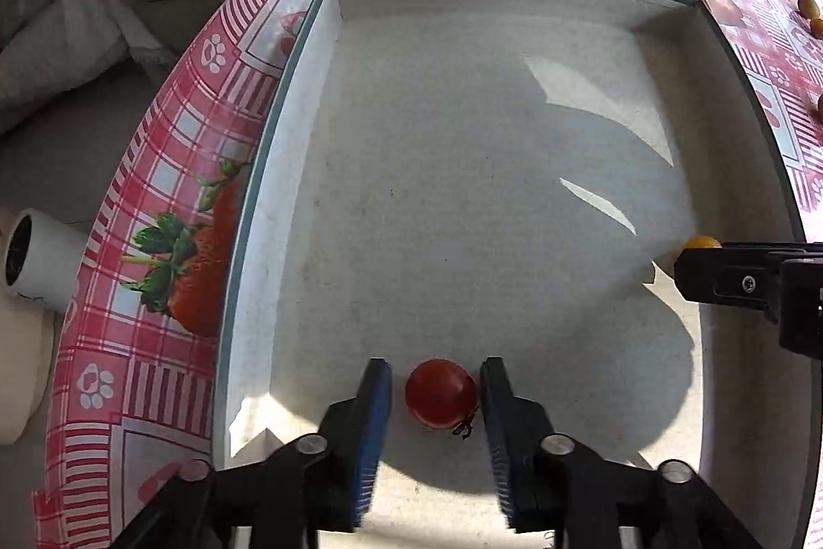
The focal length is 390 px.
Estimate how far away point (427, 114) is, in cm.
16.3
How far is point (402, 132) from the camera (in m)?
0.162
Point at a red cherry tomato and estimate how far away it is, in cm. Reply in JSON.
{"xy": [440, 392], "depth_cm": 11.2}
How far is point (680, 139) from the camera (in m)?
0.152
